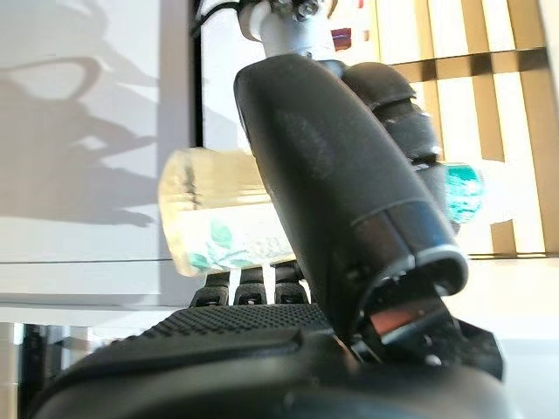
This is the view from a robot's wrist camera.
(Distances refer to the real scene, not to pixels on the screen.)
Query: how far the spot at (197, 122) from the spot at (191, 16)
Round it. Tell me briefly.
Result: Somewhere around 14 centimetres.
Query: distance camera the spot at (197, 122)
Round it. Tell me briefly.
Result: It's 32 centimetres away.
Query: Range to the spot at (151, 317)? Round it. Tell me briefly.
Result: Roughly 30 centimetres from the viewpoint.
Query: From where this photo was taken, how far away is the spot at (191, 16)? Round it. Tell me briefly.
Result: 33 centimetres, roughly.
